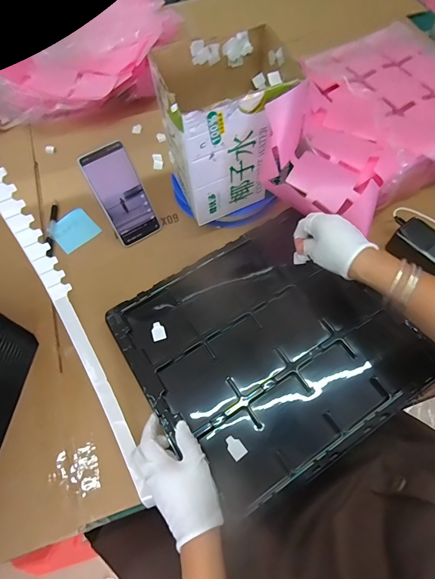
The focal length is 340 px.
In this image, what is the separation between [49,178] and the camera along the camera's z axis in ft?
2.31

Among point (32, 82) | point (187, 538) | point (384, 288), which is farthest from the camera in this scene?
point (32, 82)

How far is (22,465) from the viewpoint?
46.7 centimetres

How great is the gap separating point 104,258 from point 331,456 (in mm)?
468

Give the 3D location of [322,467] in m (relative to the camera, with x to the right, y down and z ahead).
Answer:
(0.128, 0.216, 0.417)

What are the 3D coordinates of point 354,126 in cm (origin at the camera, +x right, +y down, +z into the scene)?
(22.2, -26.5, 55.8)

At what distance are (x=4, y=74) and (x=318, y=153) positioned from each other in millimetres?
681

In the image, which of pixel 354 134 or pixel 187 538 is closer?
pixel 187 538

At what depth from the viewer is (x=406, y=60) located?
24.88 inches

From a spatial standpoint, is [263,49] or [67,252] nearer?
[263,49]

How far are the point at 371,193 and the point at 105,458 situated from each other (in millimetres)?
543

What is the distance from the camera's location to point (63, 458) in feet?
1.55

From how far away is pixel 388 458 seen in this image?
36.5cm

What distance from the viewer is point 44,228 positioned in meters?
0.65

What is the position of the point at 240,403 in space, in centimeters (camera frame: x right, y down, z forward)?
(3.0, 15.2, 45.7)

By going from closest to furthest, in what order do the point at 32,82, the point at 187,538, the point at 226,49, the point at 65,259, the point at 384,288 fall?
the point at 187,538
the point at 384,288
the point at 226,49
the point at 65,259
the point at 32,82

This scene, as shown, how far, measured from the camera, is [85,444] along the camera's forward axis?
1.587 ft

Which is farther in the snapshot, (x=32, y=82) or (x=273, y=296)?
(x=32, y=82)

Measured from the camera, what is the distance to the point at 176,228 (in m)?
0.64

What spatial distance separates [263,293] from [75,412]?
0.33 meters

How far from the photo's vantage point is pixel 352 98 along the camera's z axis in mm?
591

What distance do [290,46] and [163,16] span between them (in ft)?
1.70

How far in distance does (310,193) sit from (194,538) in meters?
0.46
